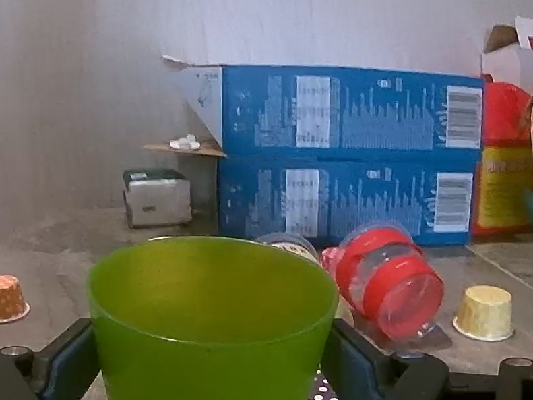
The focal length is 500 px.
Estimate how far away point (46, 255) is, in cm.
54.9
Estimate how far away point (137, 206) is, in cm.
66.1
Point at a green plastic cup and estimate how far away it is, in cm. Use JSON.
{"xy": [211, 330], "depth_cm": 16.4}
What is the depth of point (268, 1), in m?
0.742
